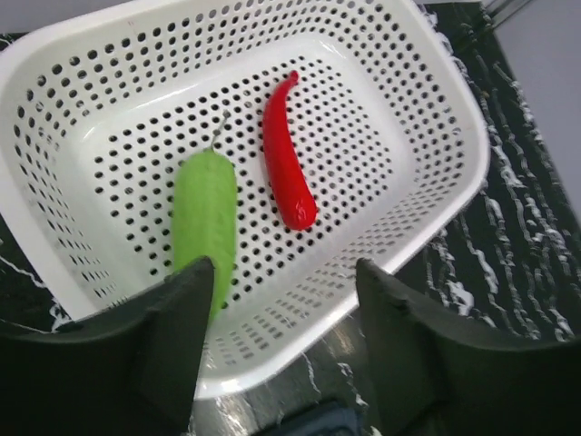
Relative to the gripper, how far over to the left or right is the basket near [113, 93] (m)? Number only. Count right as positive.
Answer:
-0.133
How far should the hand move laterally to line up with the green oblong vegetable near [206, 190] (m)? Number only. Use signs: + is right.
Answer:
-0.059
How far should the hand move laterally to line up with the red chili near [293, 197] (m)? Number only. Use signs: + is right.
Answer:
+0.003
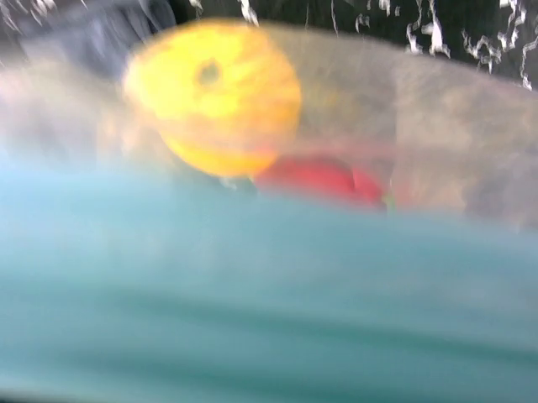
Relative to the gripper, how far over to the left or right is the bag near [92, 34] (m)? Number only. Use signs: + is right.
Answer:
-0.137
